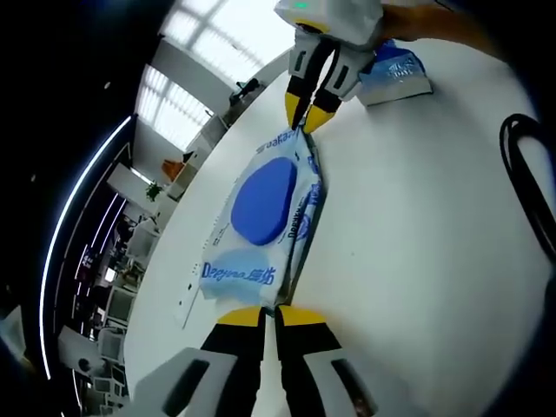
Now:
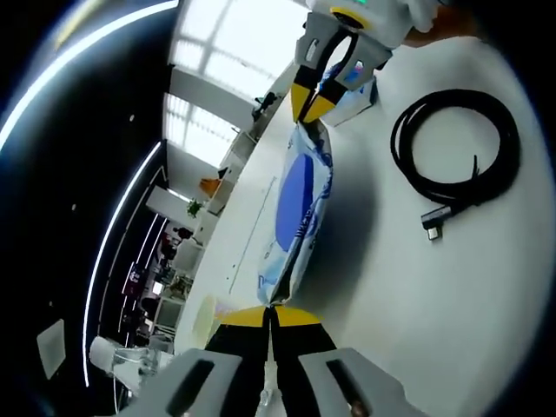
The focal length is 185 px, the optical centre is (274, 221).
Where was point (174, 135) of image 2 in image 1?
[145, 110]
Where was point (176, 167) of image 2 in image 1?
[142, 145]
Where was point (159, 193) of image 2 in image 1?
[121, 171]
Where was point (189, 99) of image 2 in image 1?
[169, 74]
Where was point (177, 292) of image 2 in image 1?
[131, 279]
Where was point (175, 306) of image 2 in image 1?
[127, 297]
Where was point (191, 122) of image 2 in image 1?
[165, 99]
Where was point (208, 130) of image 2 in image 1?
[181, 110]
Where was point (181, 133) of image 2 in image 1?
[153, 109]
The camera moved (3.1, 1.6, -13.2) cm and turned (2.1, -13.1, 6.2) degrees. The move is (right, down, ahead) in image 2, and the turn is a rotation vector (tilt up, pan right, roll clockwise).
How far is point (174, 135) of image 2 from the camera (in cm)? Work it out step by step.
Same point in image 1: (145, 110)
Lens distortion: too large to triangulate
Depth ≈ 377.9 cm
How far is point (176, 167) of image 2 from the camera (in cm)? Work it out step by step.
Same point in image 1: (142, 145)
Lens distortion: too large to triangulate
Depth ≈ 495.1 cm
